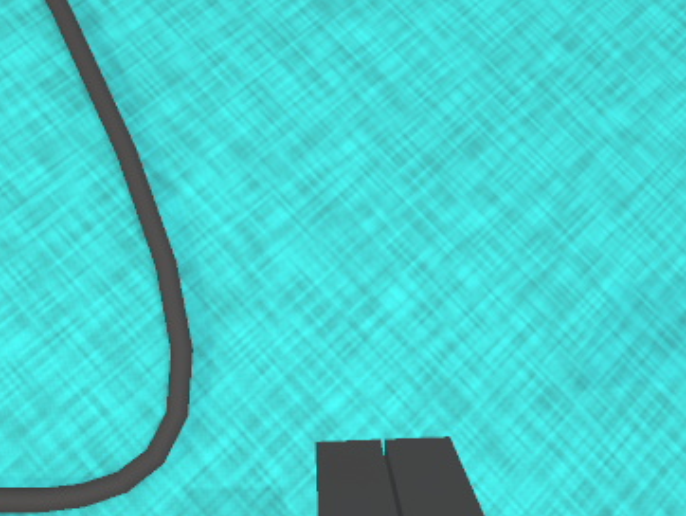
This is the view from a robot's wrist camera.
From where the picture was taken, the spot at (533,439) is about 0.176 m away.
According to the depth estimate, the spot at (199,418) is 0.164 m from the camera.
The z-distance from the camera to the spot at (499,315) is 0.184 m.
